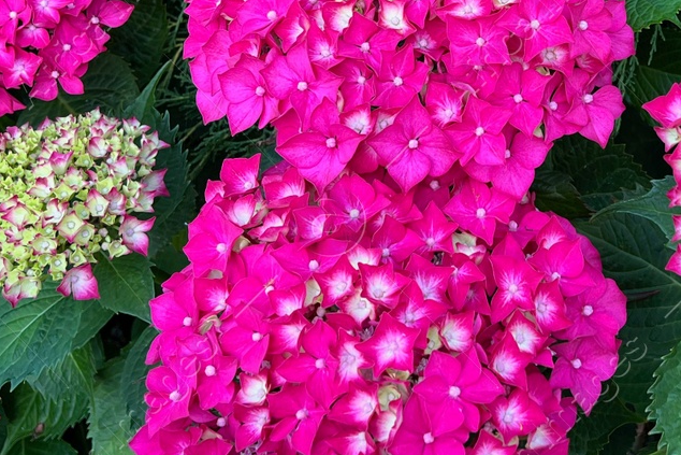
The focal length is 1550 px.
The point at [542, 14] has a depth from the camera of 558 millimeters.
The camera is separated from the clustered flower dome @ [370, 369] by 529 millimeters.
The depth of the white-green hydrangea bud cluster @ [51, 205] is 606 millimeters.
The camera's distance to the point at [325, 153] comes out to 556 millimeters.
